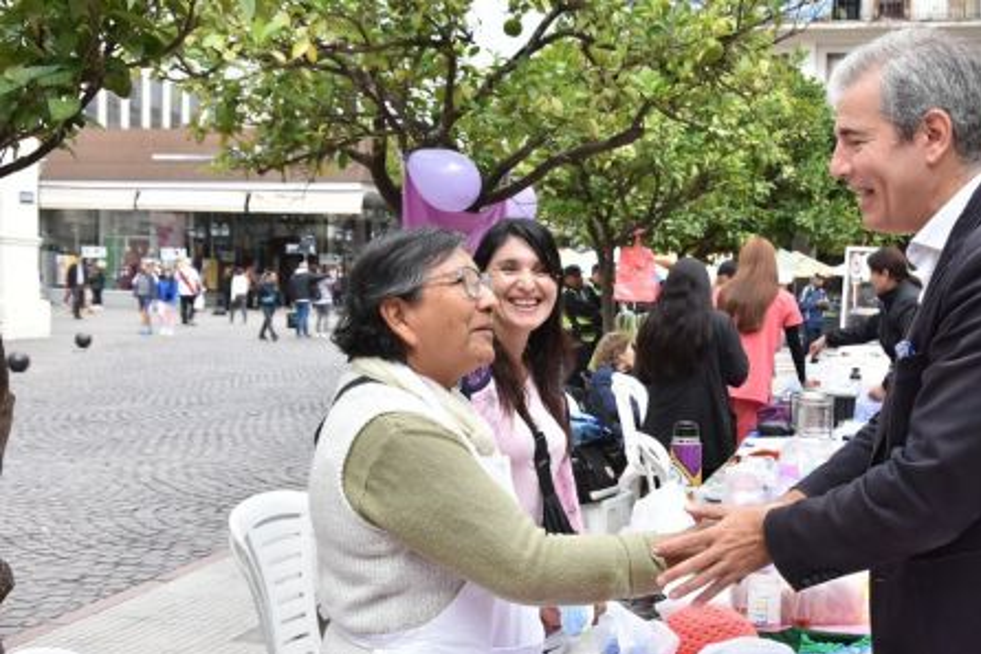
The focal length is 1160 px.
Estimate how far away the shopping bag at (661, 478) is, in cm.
370.1
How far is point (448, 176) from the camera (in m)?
5.543
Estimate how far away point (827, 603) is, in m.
3.426
